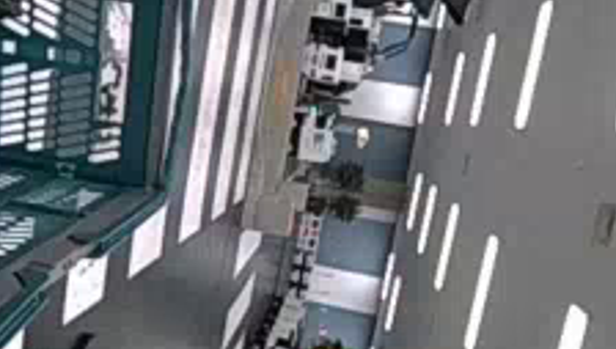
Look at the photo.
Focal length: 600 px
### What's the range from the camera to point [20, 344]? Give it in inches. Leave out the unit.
80.6

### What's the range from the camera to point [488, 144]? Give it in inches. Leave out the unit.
298.2

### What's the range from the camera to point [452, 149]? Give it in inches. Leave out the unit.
384.9

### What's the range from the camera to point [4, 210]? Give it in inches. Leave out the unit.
14.1

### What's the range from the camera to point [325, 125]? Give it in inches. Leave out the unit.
370.8

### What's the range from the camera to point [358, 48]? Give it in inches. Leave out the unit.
378.6

